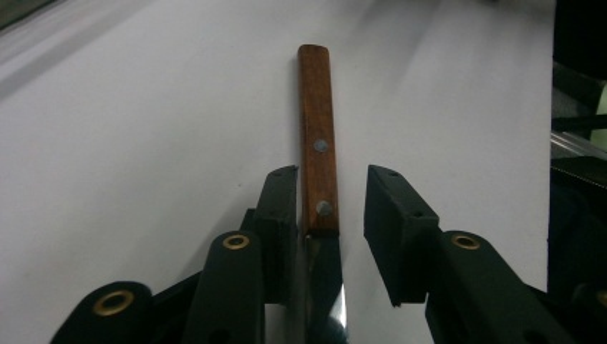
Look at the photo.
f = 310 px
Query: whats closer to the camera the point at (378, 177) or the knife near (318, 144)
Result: the point at (378, 177)
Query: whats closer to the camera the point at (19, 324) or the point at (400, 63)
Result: the point at (19, 324)
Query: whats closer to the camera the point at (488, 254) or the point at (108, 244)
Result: the point at (488, 254)
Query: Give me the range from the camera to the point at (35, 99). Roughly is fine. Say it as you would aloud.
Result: one hundred twenty-nine millimetres
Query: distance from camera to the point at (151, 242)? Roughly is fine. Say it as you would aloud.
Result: one hundred ten millimetres
